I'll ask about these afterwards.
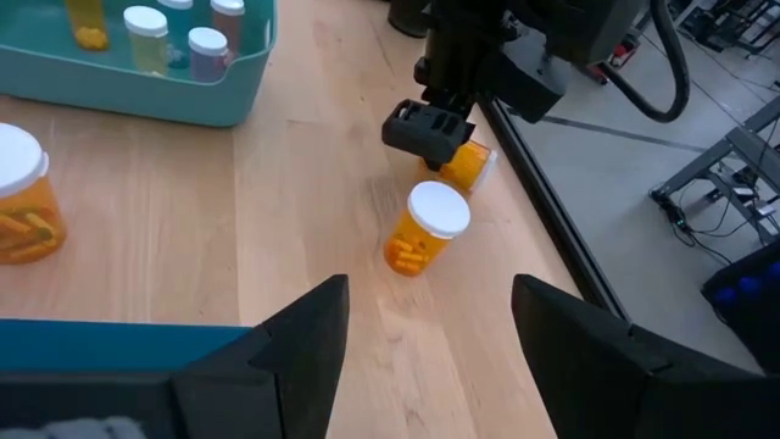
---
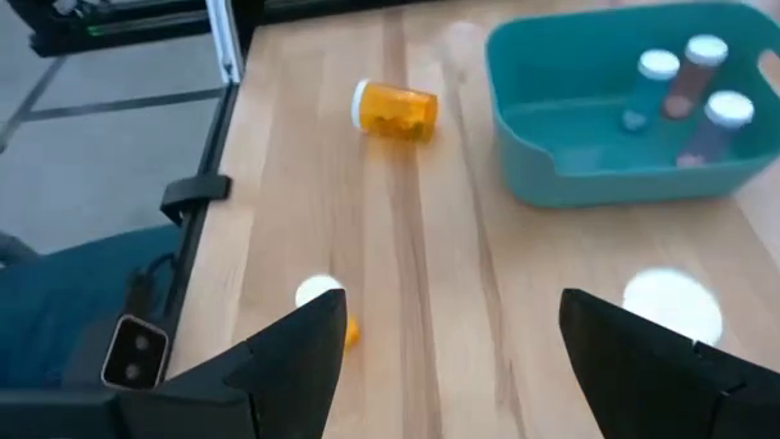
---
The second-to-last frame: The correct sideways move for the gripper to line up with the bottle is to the left.
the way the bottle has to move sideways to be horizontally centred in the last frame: left.
